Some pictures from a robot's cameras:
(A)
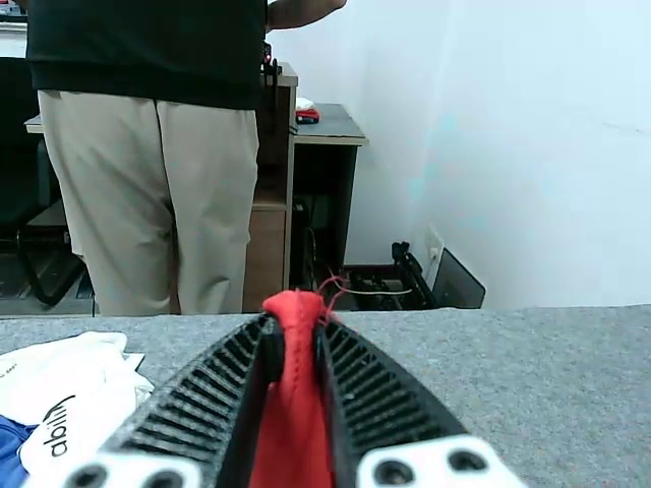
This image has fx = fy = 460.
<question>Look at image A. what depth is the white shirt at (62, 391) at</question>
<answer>502 millimetres.</answer>
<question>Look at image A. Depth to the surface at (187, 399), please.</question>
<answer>92 millimetres.</answer>
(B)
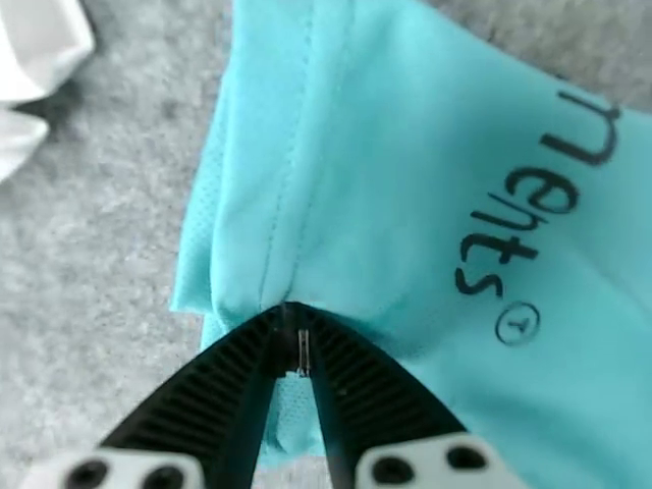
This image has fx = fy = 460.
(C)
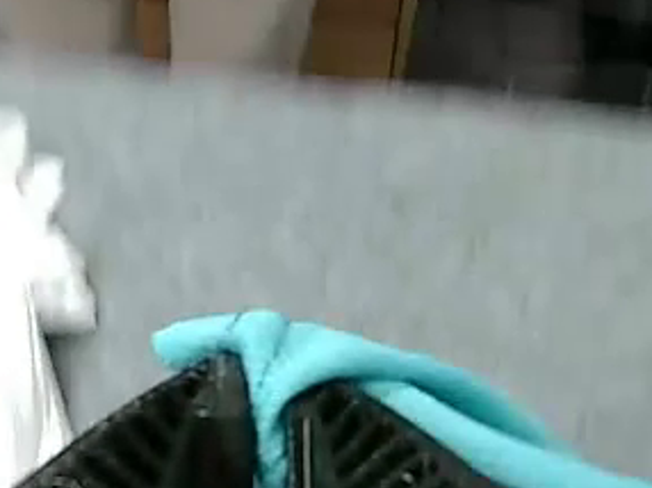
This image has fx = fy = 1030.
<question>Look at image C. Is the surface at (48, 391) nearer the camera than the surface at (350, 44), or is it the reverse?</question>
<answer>The surface at (48, 391).</answer>
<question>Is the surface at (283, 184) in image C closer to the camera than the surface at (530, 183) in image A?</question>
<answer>Yes.</answer>
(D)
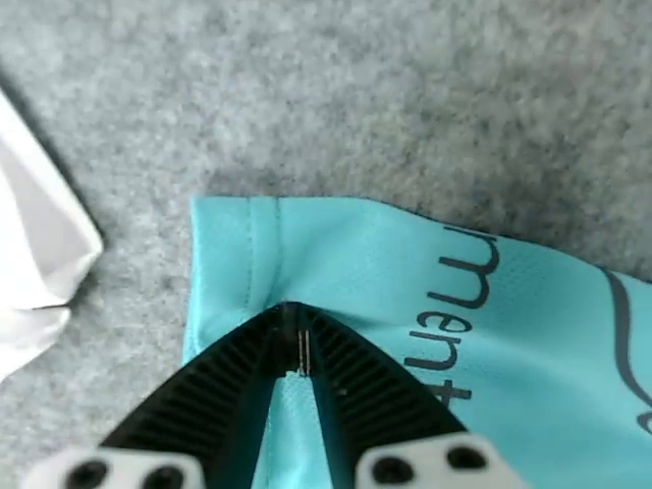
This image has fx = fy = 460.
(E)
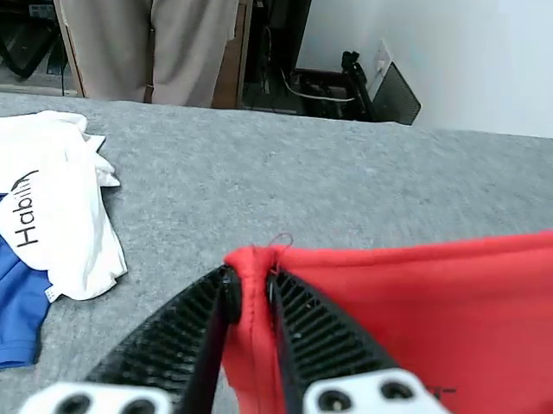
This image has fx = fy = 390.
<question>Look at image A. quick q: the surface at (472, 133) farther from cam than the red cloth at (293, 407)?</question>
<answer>Yes.</answer>
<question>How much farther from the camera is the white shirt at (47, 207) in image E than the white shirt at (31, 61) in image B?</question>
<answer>329 millimetres.</answer>
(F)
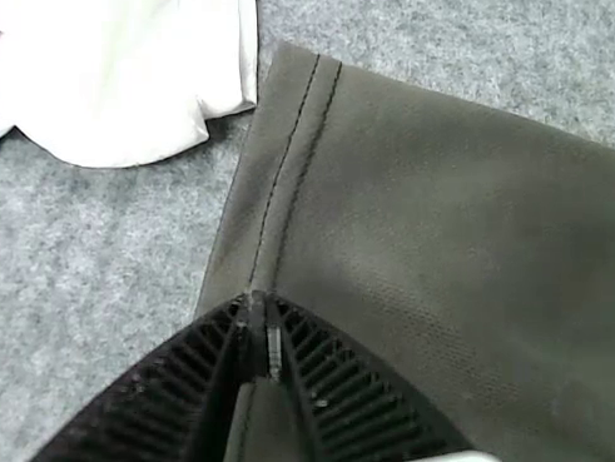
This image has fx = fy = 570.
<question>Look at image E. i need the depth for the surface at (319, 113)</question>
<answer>1462 millimetres.</answer>
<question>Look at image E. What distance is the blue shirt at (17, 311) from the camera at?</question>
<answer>360 millimetres.</answer>
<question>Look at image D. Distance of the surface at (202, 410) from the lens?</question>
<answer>89 millimetres.</answer>
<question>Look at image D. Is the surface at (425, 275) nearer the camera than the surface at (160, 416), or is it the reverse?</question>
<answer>The surface at (160, 416).</answer>
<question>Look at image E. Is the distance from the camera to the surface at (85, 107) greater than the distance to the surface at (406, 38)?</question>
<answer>No.</answer>
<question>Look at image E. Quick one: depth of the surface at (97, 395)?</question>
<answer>72 millimetres.</answer>
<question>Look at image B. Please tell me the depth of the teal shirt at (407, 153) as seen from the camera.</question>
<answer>98 millimetres.</answer>
